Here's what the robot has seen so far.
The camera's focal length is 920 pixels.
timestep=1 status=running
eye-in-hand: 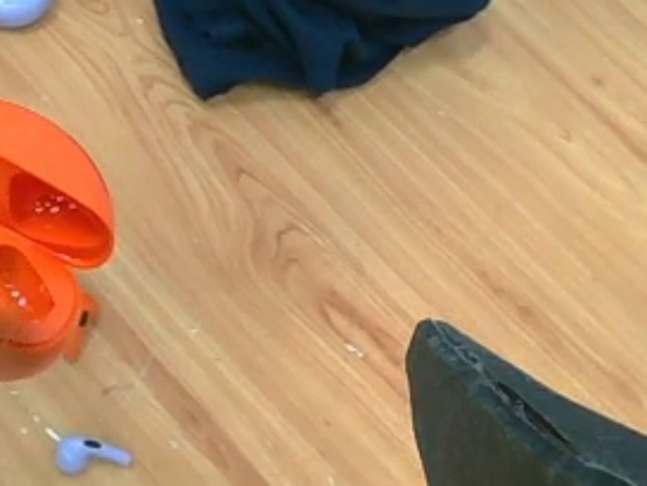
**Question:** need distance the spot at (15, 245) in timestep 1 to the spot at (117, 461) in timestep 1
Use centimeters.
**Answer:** Around 25.9 cm.

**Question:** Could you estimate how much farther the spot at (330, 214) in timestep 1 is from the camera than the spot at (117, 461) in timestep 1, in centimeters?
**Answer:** Around 9.6 cm.

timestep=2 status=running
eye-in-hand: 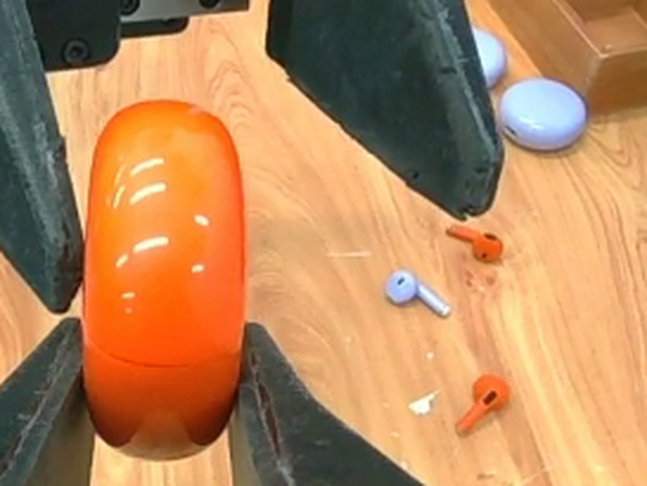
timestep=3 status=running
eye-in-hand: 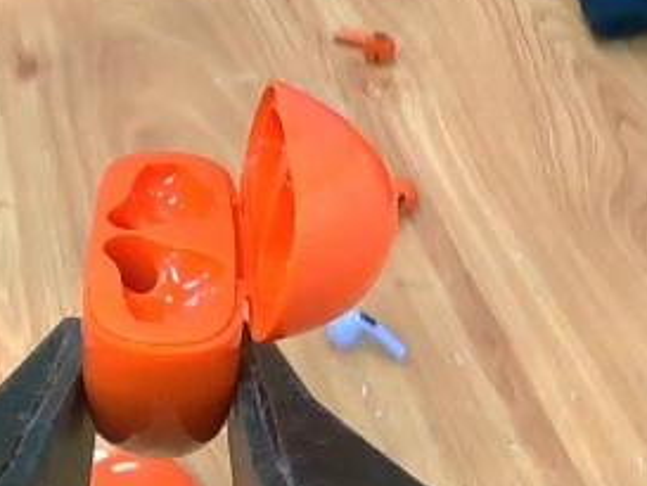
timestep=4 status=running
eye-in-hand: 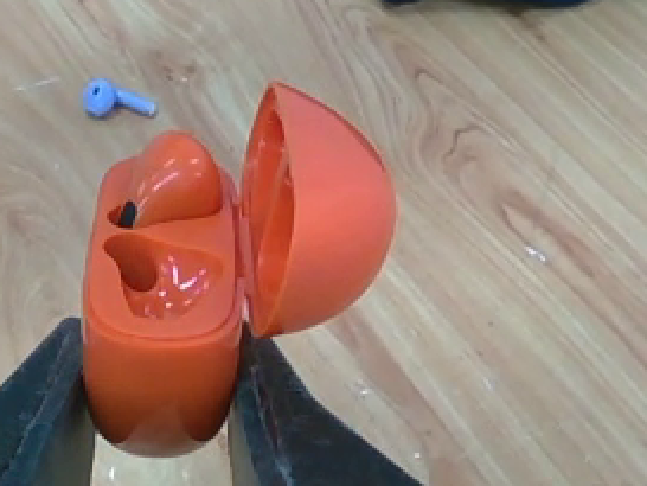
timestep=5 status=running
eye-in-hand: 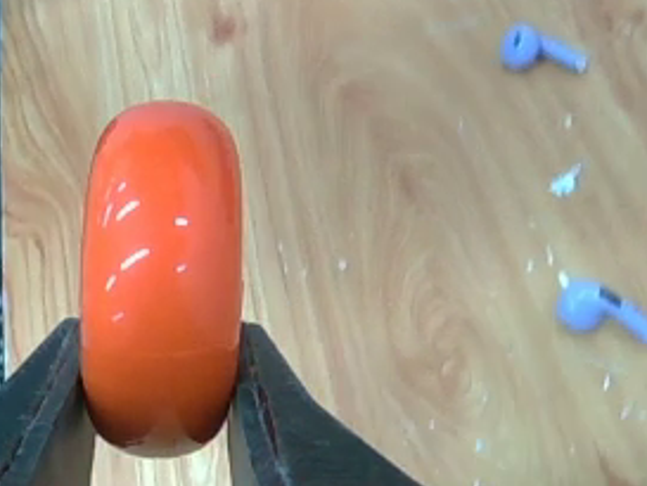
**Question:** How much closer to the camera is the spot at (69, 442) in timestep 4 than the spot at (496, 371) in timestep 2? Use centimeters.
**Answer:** 34.7 cm.

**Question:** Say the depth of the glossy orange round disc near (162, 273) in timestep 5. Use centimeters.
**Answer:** Around 10.9 cm.

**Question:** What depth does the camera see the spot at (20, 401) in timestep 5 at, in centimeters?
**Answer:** Around 10.3 cm.

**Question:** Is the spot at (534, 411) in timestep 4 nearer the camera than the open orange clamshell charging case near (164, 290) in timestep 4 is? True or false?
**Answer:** False.

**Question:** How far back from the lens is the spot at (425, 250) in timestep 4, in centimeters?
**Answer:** Around 38.7 cm.

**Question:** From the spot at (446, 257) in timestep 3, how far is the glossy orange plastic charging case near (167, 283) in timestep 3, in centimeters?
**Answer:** Around 29.1 cm.

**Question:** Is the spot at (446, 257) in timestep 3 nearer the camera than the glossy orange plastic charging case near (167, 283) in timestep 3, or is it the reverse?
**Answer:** The glossy orange plastic charging case near (167, 283) in timestep 3.

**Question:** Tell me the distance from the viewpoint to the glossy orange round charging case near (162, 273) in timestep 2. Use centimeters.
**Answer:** Around 10.6 cm.

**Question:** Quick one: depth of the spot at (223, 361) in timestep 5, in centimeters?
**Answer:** Around 11.2 cm.

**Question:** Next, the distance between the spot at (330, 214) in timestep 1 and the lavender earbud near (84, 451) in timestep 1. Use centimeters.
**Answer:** Around 18.3 cm.

